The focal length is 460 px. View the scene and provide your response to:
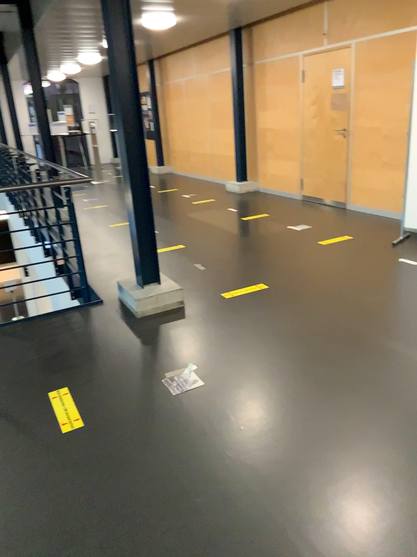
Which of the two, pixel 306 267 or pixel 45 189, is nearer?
pixel 45 189

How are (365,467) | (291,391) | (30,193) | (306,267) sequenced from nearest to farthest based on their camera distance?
(365,467), (291,391), (30,193), (306,267)

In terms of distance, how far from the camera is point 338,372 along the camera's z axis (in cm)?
252

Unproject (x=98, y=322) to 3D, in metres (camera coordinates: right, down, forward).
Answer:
(-0.81, 0.36, 3.38)

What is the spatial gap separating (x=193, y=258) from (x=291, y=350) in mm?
2025

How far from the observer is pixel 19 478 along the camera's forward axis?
1926 millimetres

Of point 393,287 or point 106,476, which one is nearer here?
point 106,476

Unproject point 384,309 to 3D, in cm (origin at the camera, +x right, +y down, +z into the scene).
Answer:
(125, 26, 326)

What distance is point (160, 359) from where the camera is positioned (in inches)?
111

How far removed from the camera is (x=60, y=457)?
203 centimetres

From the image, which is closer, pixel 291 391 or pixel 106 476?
pixel 106 476

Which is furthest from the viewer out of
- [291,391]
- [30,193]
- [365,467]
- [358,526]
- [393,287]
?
[393,287]

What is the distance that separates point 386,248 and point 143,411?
10.5 ft

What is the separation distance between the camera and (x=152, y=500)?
5.79 feet

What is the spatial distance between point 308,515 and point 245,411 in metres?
0.66

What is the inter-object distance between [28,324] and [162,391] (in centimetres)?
145

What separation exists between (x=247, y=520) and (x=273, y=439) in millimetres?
442

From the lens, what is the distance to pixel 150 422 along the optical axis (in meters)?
2.23

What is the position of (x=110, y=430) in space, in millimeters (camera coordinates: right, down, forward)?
(-458, 748, 2180)

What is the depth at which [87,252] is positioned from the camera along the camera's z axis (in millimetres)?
4980

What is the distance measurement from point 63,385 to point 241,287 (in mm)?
1701

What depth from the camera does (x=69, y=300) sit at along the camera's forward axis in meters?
3.65

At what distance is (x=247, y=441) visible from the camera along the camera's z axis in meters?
2.05
